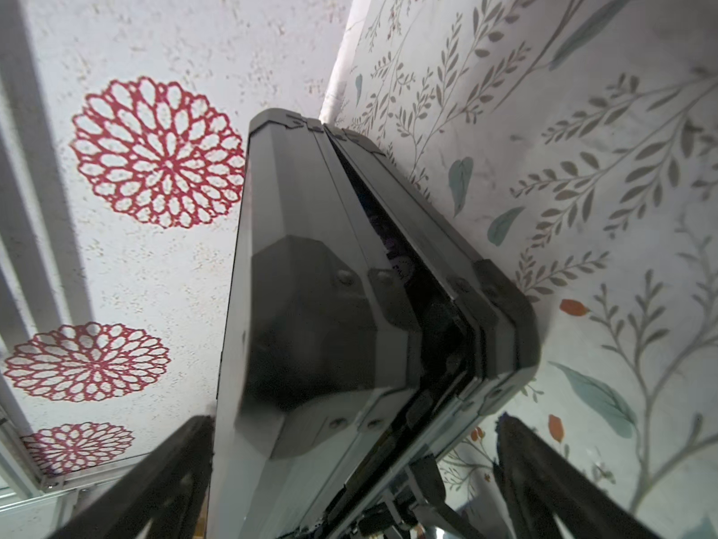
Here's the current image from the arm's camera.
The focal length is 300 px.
### Compare the spot at (x=648, y=370) with the spot at (x=98, y=19): which one is closer to the camera?
The spot at (x=648, y=370).

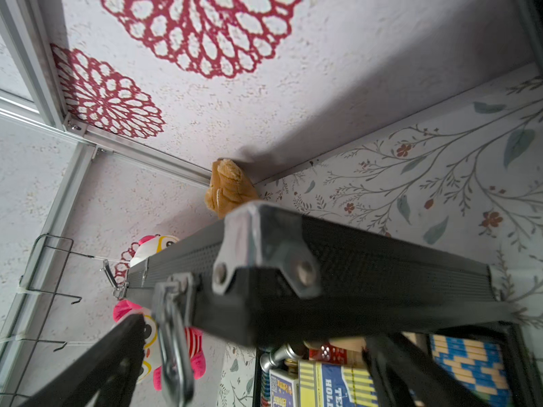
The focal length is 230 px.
### Compare the spot at (x=98, y=320) with the spot at (x=108, y=366): which one is closer to the camera?
The spot at (x=108, y=366).

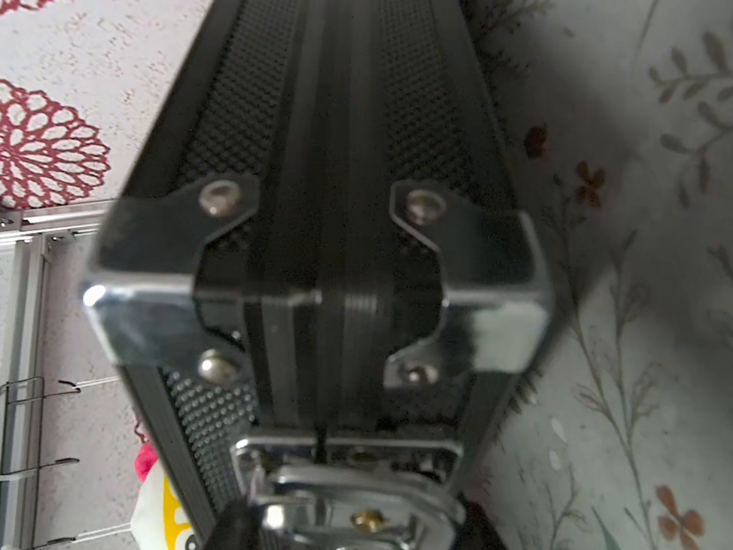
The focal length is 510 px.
### Compare the spot at (x=624, y=538) with the spot at (x=494, y=543): which one is closer to the camera?
The spot at (x=494, y=543).

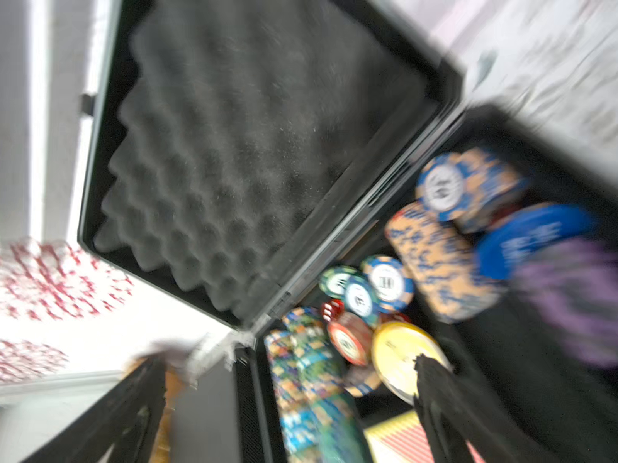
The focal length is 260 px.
### Compare the spot at (x=253, y=163) with the spot at (x=141, y=251): which one is closer to the camera?
The spot at (x=253, y=163).

